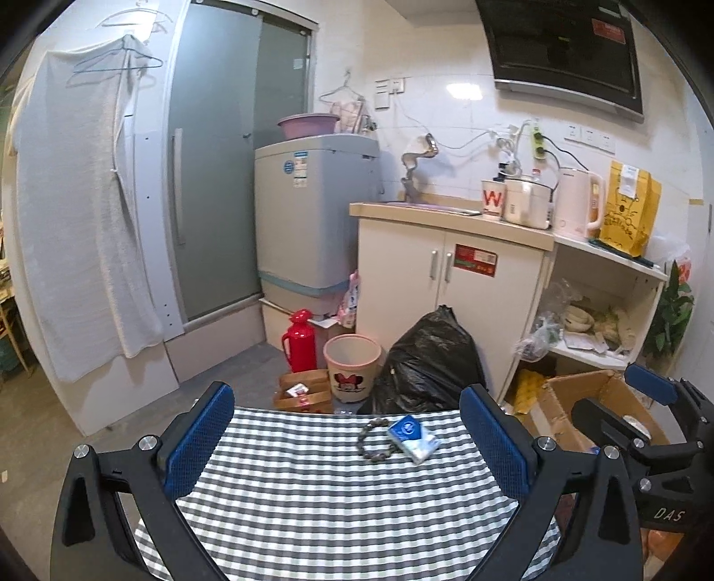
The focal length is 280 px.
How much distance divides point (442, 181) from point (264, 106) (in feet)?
3.275

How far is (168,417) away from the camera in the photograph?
97.3cm

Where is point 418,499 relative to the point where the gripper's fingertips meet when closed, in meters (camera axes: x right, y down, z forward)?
(0.096, 0.222, 0.162)

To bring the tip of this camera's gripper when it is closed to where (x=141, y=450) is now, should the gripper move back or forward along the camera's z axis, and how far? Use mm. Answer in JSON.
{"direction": "back", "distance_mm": 73}

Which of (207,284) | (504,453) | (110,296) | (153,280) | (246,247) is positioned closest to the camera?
(504,453)

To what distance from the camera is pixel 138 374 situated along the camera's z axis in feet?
3.117

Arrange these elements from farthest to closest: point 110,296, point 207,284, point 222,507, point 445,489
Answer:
point 207,284 > point 110,296 > point 445,489 > point 222,507

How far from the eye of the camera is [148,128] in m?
0.711

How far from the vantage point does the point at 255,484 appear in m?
0.311

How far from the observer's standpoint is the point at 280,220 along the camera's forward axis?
3.740 ft

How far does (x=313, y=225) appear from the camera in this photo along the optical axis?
1038mm

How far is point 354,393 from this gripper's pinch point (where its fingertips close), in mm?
1013

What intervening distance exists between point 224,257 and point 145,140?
0.692 m

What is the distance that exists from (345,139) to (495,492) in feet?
3.875

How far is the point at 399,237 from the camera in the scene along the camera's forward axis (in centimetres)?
95.2

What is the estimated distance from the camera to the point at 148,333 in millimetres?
934

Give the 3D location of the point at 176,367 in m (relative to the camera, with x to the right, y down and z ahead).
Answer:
(-0.832, 0.294, 1.143)

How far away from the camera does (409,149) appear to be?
3.444 ft

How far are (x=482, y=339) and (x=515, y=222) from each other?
41.3cm

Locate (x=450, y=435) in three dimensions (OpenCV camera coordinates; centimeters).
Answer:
(17.1, 21.0, 39.4)

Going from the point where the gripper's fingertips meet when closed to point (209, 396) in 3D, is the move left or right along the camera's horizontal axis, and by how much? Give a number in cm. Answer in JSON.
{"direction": "left", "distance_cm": 5.1}

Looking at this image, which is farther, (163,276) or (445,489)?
(163,276)

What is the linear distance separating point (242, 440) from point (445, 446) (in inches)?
12.67

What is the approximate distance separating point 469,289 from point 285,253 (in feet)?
2.563

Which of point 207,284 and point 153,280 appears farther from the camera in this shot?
point 207,284

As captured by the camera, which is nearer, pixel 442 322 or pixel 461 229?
pixel 461 229

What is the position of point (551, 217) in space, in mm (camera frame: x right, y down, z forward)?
(715, -312, 727)
